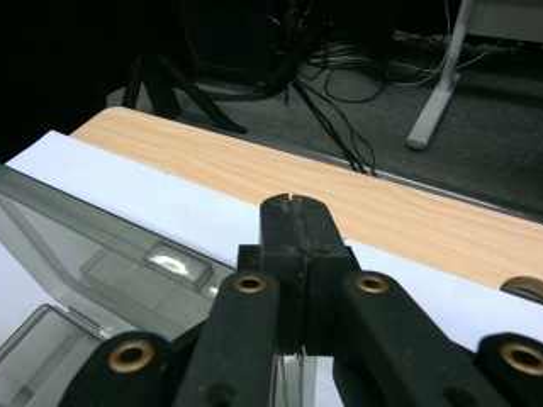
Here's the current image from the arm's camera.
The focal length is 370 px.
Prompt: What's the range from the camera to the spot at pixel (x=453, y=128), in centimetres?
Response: about 136.5cm

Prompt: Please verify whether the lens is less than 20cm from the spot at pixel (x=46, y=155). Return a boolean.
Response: false

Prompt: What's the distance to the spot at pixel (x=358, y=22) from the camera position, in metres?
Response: about 1.521m

